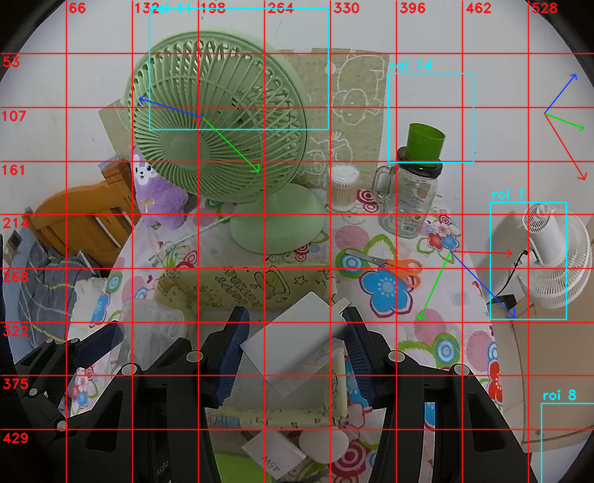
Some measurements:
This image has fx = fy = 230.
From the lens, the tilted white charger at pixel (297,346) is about 9 centimeters away.
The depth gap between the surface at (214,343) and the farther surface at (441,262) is 24 centimeters.
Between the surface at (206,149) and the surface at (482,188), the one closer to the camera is the surface at (206,149).
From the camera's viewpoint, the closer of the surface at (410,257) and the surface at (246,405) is the surface at (246,405).
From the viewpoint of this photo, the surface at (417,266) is 33 centimeters away.
